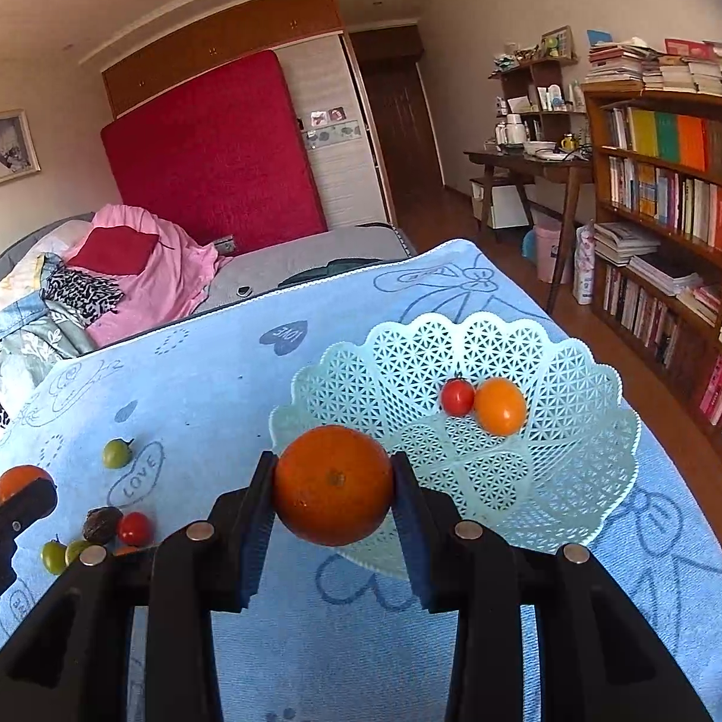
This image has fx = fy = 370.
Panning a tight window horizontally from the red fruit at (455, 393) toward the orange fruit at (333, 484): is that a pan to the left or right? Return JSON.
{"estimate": "left"}
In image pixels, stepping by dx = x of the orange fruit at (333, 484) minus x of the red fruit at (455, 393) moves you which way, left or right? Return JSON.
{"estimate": "left"}
